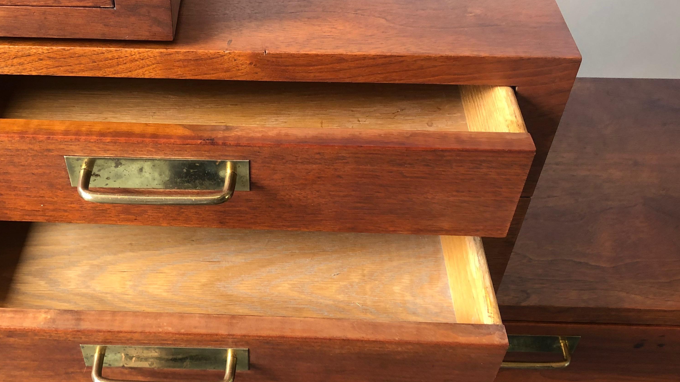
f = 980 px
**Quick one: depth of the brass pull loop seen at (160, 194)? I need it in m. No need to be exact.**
0.63 meters

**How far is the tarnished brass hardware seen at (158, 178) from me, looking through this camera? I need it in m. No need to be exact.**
0.63 meters

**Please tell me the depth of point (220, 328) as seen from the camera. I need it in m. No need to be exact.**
0.62 meters

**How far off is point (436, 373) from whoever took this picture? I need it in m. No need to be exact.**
0.63 meters

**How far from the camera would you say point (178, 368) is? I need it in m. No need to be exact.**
0.66 meters

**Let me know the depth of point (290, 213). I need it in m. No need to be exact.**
0.63 meters

